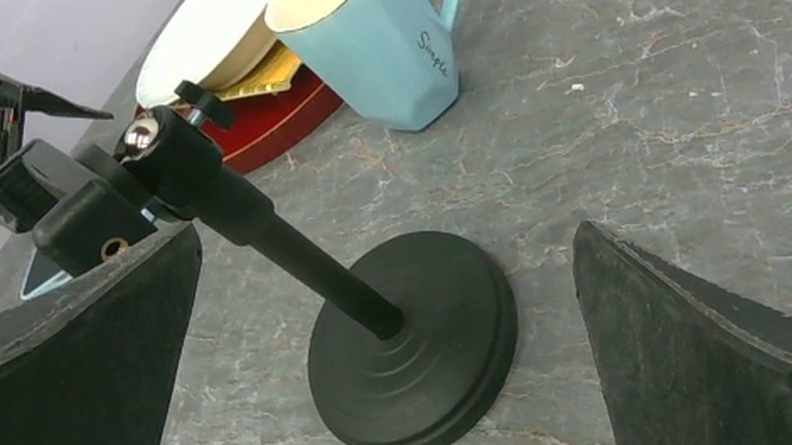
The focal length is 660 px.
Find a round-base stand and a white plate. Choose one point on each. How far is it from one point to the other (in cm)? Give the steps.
Round-base stand: pixel (400, 396), depth ≈ 29.2 cm
White plate: pixel (216, 36), depth ≈ 59.3 cm
Difference across the image ≈ 26.6 cm
Depth difference = 59.3 − 29.2 = 30.1 cm
Total distance = √(difference across the image² + depth difference²) = √(26.6² + 30.1²) = 40.2 cm
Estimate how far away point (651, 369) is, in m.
0.106
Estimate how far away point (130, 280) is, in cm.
11.1
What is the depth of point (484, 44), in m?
0.437
